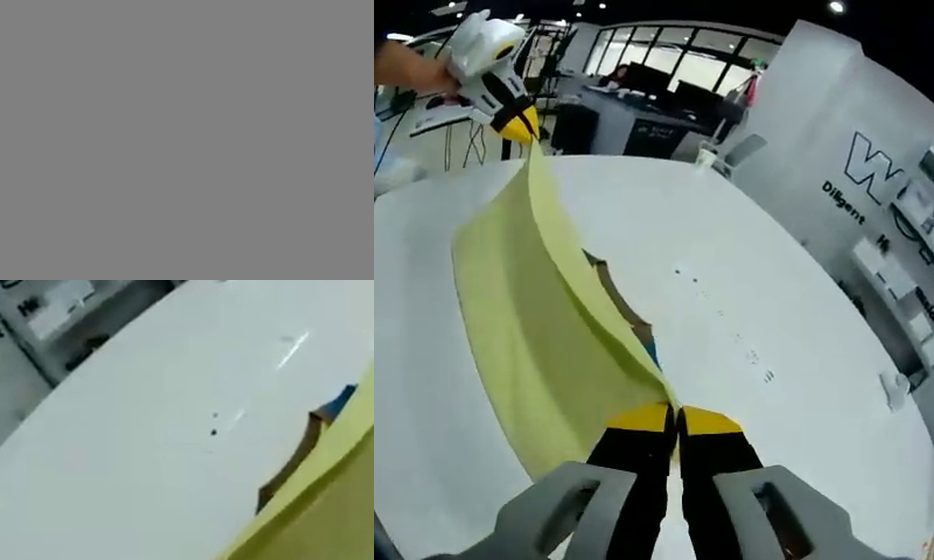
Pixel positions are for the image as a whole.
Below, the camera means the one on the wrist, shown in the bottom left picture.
As the crow flies, the spot at [278, 486] to the white table at [132, 452] is 23.9 cm.
In this image, the depth of the white table at [132, 452] is roughly 46.2 cm.
In the real scene, the spot at [104, 286] and the spot at [225, 338] are separated by 187.2 cm, point to point.
The photo places the spot at [225, 338] at a depth of 59.4 cm.
The spot at [77, 559] is more remote from the camera than the spot at [278, 486] by 5.2 cm.
The depth gap between the spot at [74, 461] and the farther spot at [91, 412] is 9.9 cm.
The z-distance from the camera to the spot at [115, 327] is 255.8 cm.
